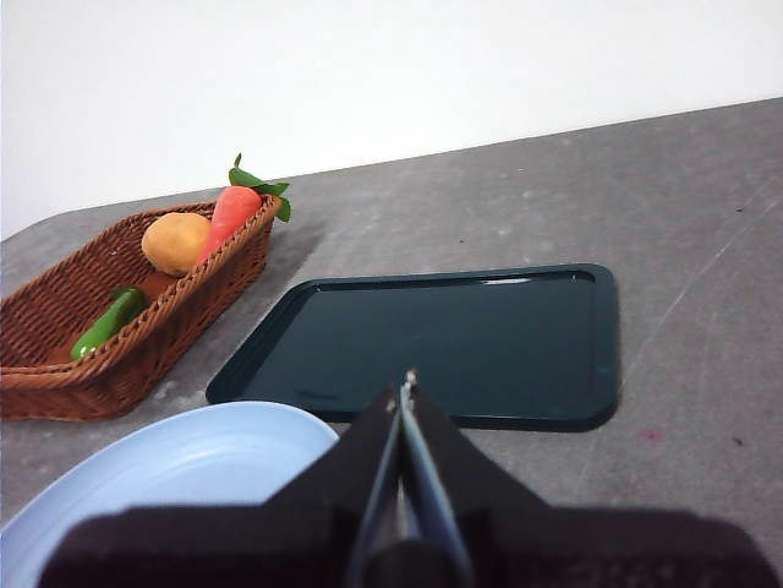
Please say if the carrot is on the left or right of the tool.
That's left.
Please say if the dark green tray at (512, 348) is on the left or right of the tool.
That's right.
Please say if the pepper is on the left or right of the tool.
That's left.
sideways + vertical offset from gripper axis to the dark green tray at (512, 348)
Go 71 mm right and 89 mm down.
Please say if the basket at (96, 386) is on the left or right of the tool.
That's left.
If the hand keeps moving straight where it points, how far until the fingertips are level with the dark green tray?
200 mm ahead.
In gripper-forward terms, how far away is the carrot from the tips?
I'd say 393 mm.
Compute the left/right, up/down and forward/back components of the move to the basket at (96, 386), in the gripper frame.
Move the gripper 195 mm left, 112 mm down and 194 mm forward.
